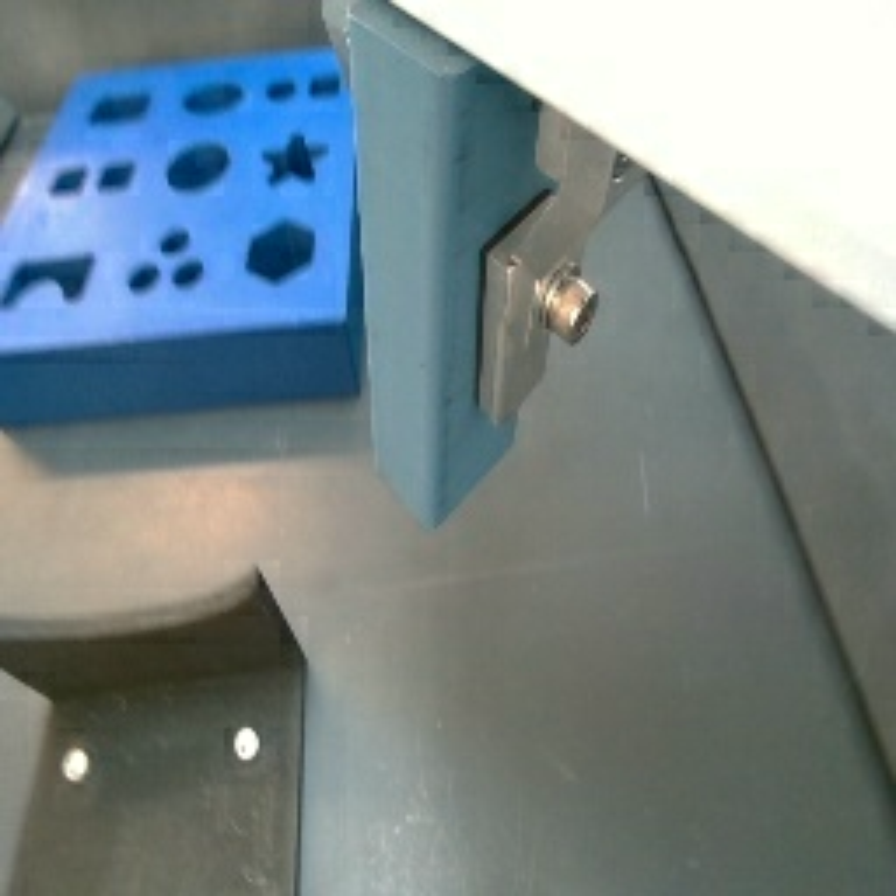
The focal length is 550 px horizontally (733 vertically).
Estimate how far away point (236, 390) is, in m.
0.326
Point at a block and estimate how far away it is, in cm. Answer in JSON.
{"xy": [180, 239], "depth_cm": 33.9}
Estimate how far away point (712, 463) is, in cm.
30.2
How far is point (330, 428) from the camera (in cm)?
32.5
